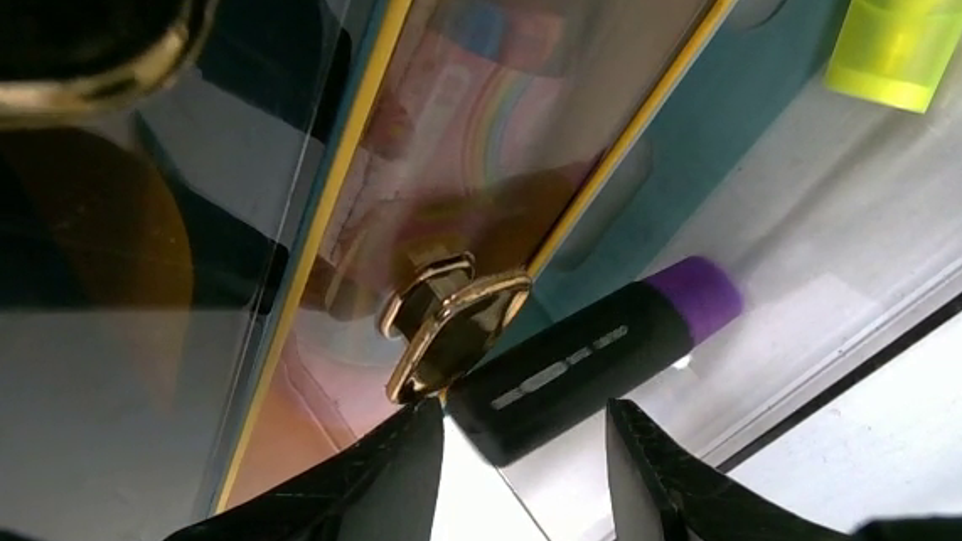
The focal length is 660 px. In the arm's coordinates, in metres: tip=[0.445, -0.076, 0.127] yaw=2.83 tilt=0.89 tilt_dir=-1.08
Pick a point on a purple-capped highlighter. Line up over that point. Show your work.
Purple-capped highlighter: pixel (560, 376)
Where the gripper would land: (518, 411)
Offset right in the image ≈ 0.001 m
Offset up in the image ≈ 0.004 m
Image right, in the arm's axes = (cos(yaw), sin(yaw)) = (cos(2.83), sin(2.83)) = (-0.952, 0.307)
Image up, in the arm's axes = (-sin(yaw), cos(yaw)) = (-0.307, -0.952)
Move = offset right × image right + offset up × image up = 0.001 × (-0.952, 0.307) + 0.004 × (-0.307, -0.952) = (-0.002, -0.004) m
Target = tip + move = (0.445, -0.076) + (-0.002, -0.004) = (0.443, -0.080) m
Length of the move = √((-0.002)² + (-0.004)²) = 0.004 m
Lined up before the move (within 0.02 m)? 0.004 < 0.02, so yes
